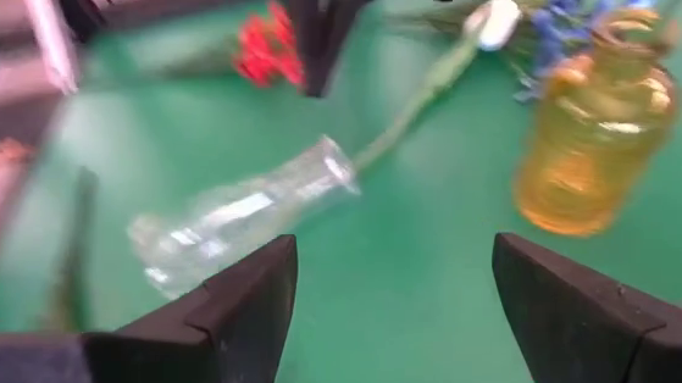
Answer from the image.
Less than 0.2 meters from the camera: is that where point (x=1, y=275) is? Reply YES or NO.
NO.

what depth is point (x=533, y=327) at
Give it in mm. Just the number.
85

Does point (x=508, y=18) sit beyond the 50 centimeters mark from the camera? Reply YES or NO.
NO.

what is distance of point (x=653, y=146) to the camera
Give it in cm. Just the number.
18.3

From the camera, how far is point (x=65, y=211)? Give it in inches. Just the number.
13.8

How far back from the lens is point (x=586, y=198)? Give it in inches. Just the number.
8.3

